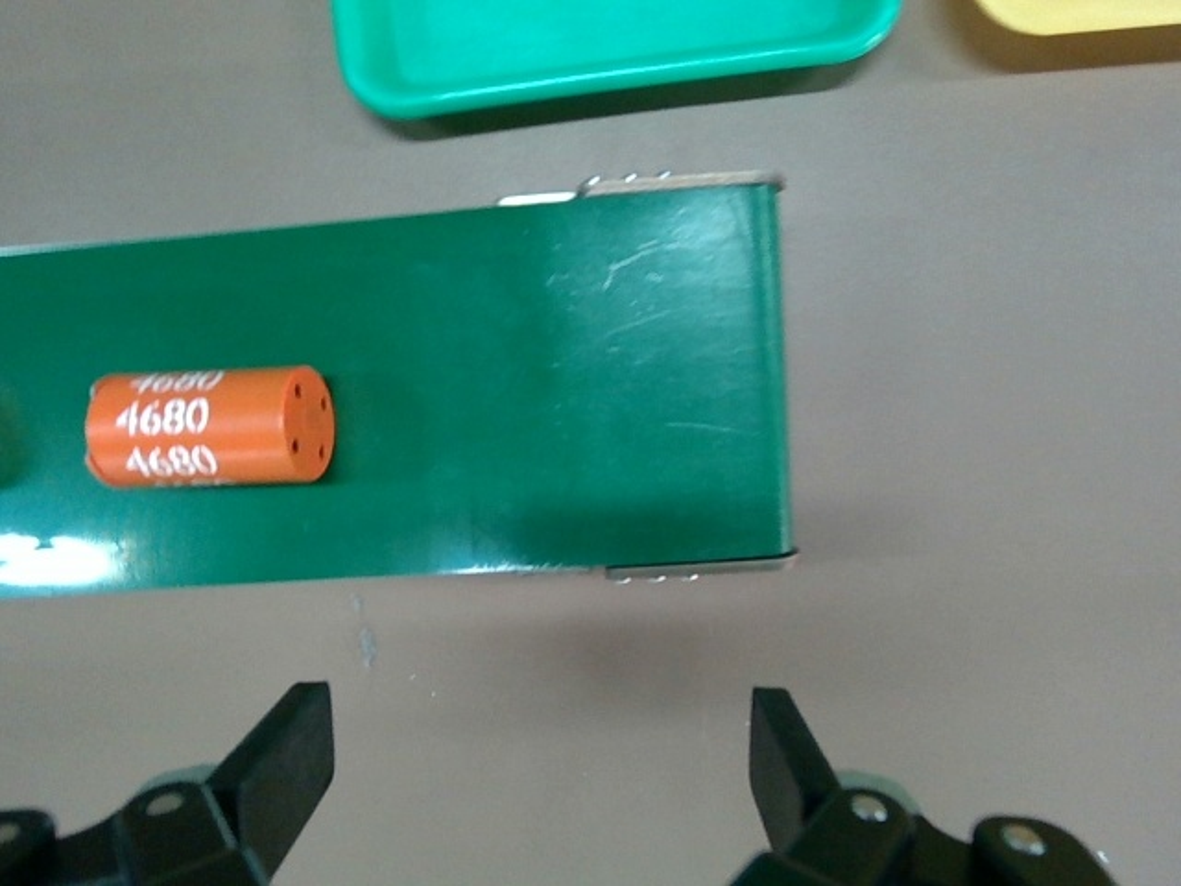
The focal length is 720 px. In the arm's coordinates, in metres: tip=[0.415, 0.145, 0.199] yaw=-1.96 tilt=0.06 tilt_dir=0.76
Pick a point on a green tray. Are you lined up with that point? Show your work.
Green tray: pixel (556, 377)
Spot straight below the gripper: (584, 561)
Gap right in the picture ≈ -0.011 m
Gap up in the picture ≈ 0.076 m
Picture right, in the arm's axes = (cos(yaw), sin(yaw)) = (cos(-1.96), sin(-1.96)) = (-0.379, -0.925)
Picture up, in the arm's axes = (-sin(yaw), cos(yaw)) = (0.925, -0.379)
Move = gap right × picture right + gap up × picture up = -0.011 × (-0.379, -0.925) + 0.076 × (0.925, -0.379) = (0.074, -0.019) m
New position = tip + move = (0.415, 0.145) + (0.074, -0.019) = (0.489, 0.126) m
Distance to move = √(0.074² + (-0.019)²) = 0.076 m
Lined up (within 0.02 m)? 0.076 ≥ 0.02, so no
